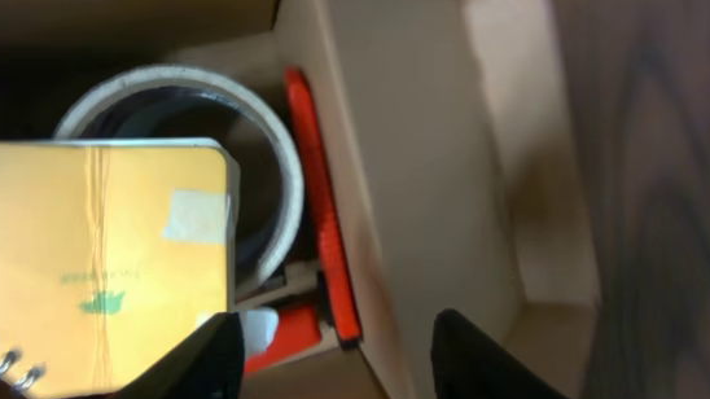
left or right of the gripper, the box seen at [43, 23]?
left
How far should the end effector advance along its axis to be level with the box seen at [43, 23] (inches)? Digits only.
3.1
